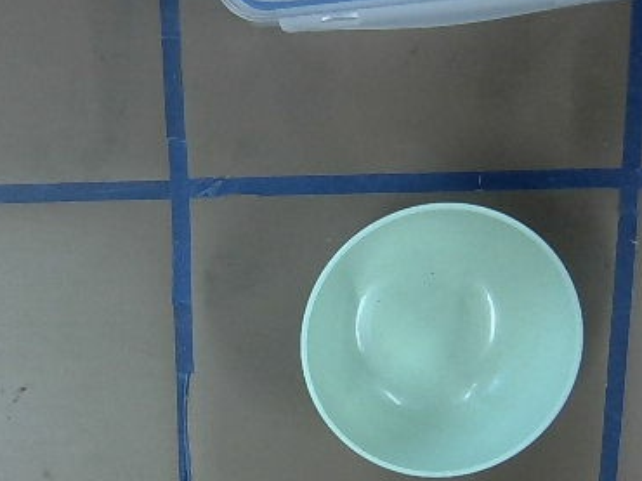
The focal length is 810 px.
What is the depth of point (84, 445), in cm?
46.7
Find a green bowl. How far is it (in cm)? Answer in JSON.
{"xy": [443, 337], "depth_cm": 44.1}
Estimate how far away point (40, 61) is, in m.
0.424
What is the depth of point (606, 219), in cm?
43.0
